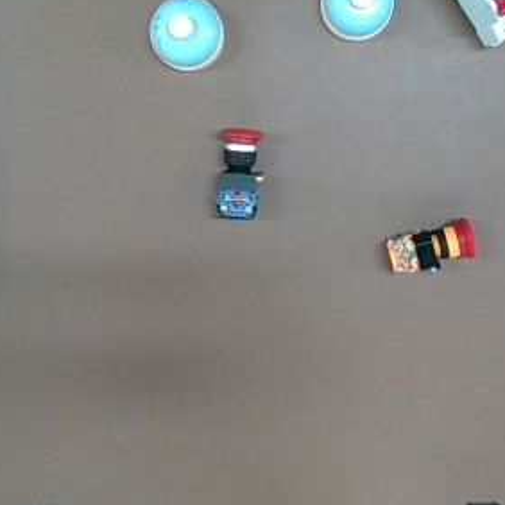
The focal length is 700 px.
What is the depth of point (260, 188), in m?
0.638
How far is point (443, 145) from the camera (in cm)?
63.5
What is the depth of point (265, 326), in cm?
65.9
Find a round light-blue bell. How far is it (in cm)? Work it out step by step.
Location: (185, 22)
Edges: (151, 33), (222, 33)
Span in the image = 222 - 151 = 71 px
Physical span ≈ 6.0 cm
Depth = focal length × physical span / span in the image = 700 × 6.0 / 71 = 59.2 cm
